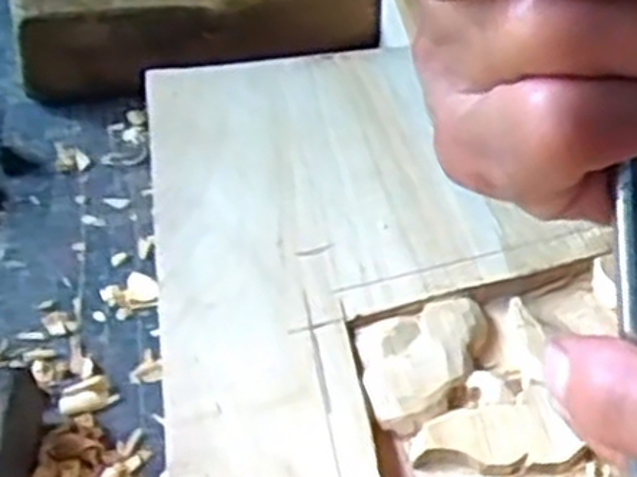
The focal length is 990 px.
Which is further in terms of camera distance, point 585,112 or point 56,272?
point 56,272

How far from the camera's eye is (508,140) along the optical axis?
0.17 metres

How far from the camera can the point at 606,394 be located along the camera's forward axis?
0.590ft

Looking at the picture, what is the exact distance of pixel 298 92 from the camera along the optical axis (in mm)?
362

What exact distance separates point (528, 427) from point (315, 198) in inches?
4.10

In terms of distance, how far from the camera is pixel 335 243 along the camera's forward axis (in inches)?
11.98

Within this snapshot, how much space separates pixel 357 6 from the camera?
1.489ft

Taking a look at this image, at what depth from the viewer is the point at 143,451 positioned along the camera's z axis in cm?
31.8

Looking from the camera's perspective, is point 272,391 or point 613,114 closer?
point 613,114

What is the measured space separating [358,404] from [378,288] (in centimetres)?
4.2

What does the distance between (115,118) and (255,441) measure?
222 mm

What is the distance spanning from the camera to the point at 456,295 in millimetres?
290

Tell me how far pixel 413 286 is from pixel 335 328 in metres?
0.03

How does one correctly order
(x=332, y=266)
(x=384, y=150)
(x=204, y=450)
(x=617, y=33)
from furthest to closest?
(x=384, y=150) → (x=332, y=266) → (x=204, y=450) → (x=617, y=33)

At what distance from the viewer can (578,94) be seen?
16.1 centimetres

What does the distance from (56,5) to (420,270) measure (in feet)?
0.69

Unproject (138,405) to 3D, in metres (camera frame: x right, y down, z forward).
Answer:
(-0.058, 0.054, 0.331)

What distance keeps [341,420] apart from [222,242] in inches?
2.97

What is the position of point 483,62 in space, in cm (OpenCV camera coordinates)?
(2.9, -3.1, 17.3)

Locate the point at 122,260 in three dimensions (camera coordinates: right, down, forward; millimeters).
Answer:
(-72, 8, 378)

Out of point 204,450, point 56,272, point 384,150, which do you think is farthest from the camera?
point 56,272

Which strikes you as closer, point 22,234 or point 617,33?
point 617,33

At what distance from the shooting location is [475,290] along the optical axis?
0.965 ft
